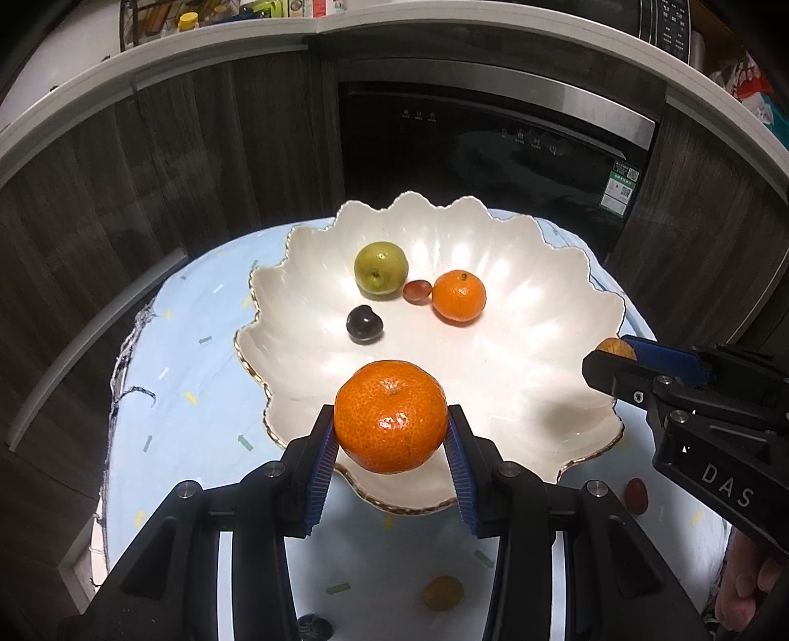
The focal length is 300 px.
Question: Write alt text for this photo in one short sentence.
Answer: A black gripper holds an orange citrus fruit over a white scalloped dish with a few other fruits in it.

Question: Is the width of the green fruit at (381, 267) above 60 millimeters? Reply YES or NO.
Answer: NO

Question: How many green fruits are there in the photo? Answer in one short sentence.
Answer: There is one green fruit.

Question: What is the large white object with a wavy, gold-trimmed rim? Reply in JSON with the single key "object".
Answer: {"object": "bowl"}

